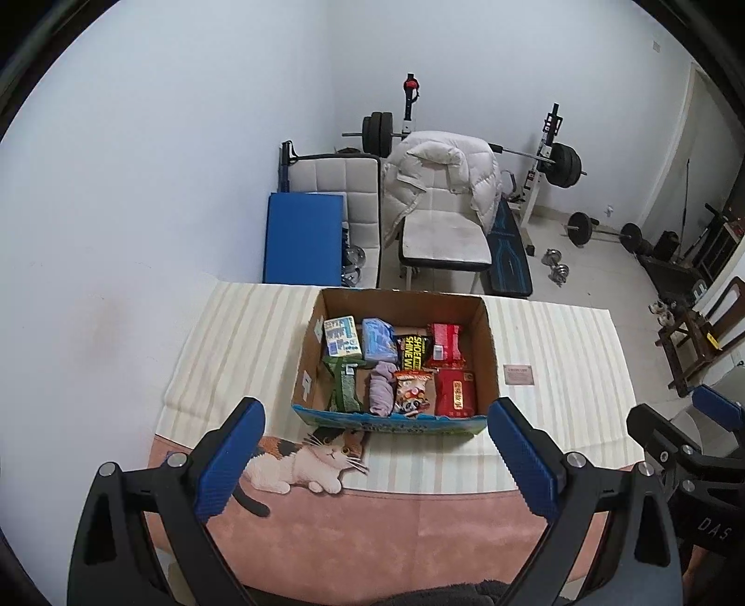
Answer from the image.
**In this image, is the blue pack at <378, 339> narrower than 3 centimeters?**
No

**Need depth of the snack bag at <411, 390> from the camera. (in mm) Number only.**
477

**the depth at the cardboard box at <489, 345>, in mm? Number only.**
473

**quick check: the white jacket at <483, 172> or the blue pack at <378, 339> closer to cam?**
blue pack

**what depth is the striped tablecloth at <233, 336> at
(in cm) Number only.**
61.0

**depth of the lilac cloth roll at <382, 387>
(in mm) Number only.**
493

